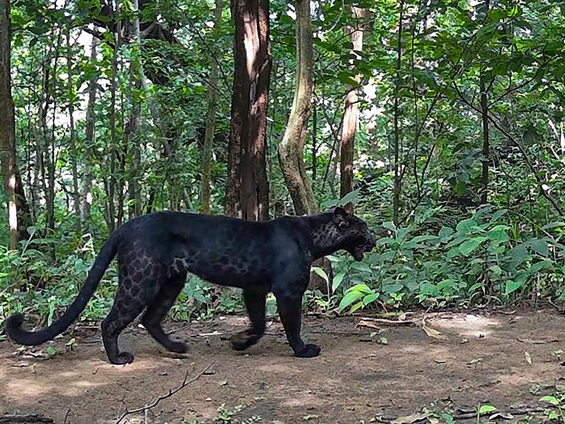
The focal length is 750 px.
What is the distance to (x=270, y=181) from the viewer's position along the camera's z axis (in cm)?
1065

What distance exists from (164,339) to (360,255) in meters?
1.56

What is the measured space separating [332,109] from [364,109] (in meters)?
1.18

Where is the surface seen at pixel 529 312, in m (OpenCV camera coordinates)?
(2.03, 0.83, 6.11)

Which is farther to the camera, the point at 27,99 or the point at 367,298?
the point at 27,99

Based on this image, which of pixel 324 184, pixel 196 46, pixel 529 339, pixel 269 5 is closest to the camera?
pixel 529 339

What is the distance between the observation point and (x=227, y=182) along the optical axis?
22.6ft

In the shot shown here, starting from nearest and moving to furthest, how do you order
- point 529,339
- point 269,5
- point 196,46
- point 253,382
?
1. point 253,382
2. point 529,339
3. point 269,5
4. point 196,46

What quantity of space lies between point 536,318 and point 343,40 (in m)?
4.47

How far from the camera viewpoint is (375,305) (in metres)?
6.48

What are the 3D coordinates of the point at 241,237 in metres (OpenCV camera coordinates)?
(-0.28, 0.18, 5.21)

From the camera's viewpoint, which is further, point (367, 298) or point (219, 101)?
point (219, 101)

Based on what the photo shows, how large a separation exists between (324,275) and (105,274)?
2.56 meters

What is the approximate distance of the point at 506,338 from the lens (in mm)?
5332

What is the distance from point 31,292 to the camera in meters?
7.00

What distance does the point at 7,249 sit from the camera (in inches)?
307

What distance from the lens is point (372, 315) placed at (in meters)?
6.24

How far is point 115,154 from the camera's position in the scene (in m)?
10.0

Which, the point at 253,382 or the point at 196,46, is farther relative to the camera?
the point at 196,46

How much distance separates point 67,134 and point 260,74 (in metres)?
7.95

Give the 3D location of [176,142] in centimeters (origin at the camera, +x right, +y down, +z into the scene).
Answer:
(-156, -102, 1107)

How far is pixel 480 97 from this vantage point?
840 cm

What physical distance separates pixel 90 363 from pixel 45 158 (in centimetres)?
764
